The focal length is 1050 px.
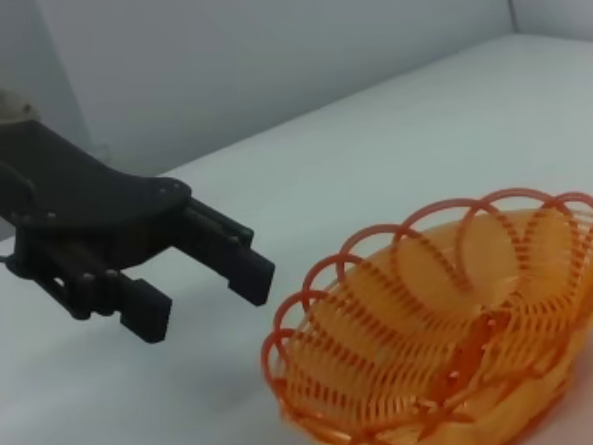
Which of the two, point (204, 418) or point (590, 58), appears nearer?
point (204, 418)

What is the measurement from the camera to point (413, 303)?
48.3cm

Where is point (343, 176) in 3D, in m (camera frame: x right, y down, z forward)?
(0.033, -0.032, 0.735)

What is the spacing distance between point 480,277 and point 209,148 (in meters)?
0.476

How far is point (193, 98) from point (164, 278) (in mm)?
280

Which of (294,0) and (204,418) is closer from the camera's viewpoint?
(204,418)

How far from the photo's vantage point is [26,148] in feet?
1.524

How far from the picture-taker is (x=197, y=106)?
905 mm

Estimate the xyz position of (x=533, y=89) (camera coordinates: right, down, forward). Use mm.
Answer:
(175, -98, 783)

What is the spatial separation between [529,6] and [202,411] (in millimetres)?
563

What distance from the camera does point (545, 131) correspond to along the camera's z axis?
2.270 feet

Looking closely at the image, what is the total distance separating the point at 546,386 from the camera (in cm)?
39.0

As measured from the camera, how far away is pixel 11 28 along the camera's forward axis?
37.87 inches

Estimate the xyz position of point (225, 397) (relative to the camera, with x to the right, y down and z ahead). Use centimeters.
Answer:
(-3.4, 8.3, 49.5)

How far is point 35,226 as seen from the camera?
0.417 metres

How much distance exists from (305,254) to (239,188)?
170 mm

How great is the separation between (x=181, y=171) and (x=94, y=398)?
35.2cm

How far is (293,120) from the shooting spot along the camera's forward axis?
913 mm

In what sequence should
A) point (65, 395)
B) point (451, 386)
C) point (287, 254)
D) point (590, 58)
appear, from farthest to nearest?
point (590, 58)
point (287, 254)
point (65, 395)
point (451, 386)

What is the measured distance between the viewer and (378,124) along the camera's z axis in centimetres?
82.4

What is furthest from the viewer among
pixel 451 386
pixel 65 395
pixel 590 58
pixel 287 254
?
pixel 590 58

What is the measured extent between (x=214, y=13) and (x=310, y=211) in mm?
269

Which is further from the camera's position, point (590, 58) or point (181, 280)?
point (590, 58)
